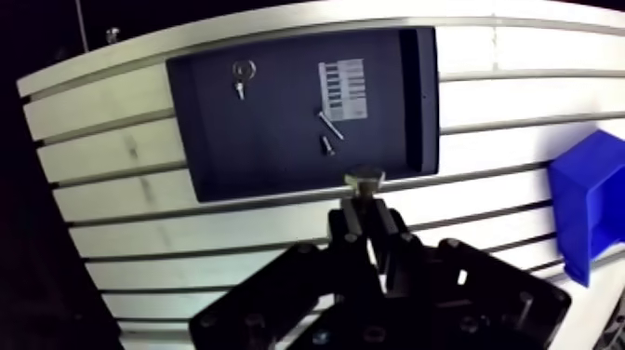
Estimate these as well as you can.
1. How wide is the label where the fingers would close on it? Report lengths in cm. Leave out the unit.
3.5
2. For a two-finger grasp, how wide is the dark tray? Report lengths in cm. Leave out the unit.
12.9
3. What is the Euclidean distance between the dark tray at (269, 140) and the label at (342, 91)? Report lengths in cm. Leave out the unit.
7.4
